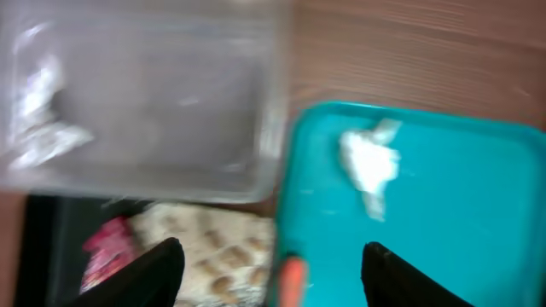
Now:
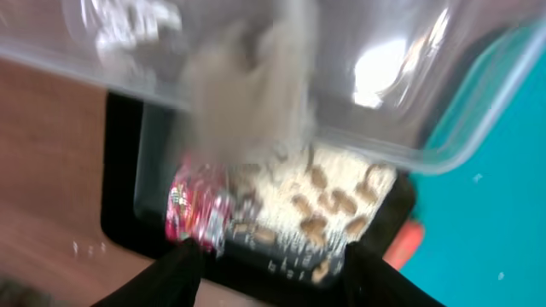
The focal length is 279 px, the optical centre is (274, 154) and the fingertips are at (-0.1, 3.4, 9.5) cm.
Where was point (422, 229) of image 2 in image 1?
[305, 266]
